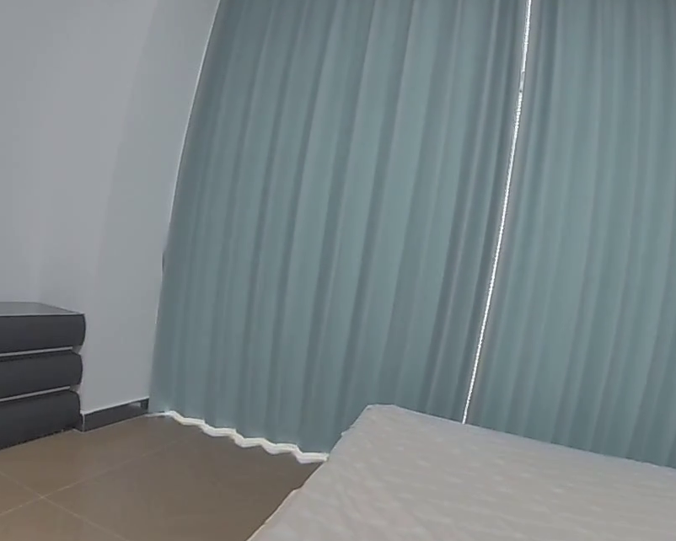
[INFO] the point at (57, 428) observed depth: 1.646 m
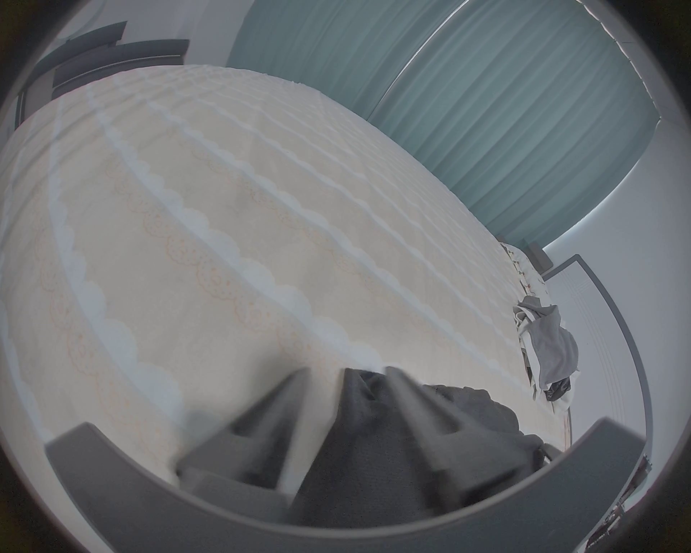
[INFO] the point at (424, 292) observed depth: 0.187 m
